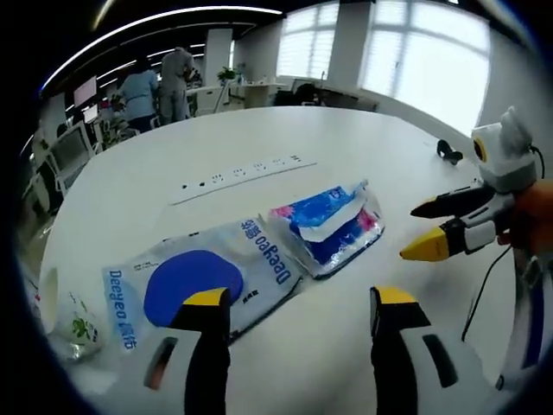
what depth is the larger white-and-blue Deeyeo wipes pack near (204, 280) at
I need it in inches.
It's 6.1 inches away.
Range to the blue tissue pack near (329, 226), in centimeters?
18.4 centimeters from the camera.
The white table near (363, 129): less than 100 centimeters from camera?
yes
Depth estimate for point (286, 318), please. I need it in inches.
It's about 5.9 inches away.
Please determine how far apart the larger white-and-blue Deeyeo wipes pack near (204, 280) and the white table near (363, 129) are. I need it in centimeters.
Around 77.0 centimeters, point to point.
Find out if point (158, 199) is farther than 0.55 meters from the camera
no
